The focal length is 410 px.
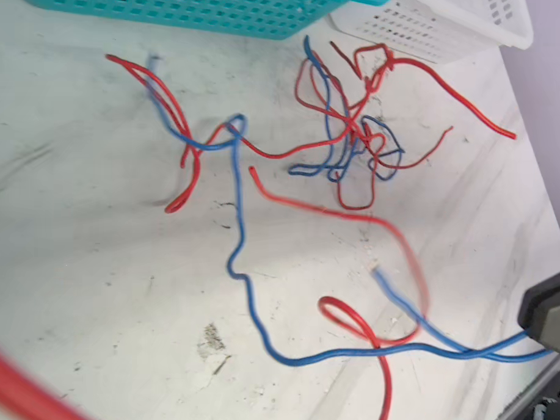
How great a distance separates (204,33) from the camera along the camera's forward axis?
1.194 ft

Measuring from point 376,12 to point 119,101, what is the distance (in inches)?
9.46

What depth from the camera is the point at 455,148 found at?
50.6 cm

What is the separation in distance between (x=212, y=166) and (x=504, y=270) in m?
0.382

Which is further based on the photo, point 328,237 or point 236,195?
point 328,237

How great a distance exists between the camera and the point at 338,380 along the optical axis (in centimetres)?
31.9

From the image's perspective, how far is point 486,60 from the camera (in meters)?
0.619

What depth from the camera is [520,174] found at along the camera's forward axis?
1.895ft

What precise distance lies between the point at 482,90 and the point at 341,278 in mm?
404

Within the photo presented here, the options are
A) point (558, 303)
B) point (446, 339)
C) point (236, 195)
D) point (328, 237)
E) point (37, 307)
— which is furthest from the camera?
point (446, 339)

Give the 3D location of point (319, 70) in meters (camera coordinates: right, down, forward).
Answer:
(0.042, -0.124, 0.419)

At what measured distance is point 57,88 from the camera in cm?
29.3

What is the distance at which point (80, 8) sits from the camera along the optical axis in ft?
0.993

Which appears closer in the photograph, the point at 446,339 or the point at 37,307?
the point at 37,307

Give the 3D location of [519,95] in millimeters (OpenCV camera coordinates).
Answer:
(424, -190, 694)

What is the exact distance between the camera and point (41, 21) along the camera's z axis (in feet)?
0.992

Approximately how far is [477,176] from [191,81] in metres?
0.369
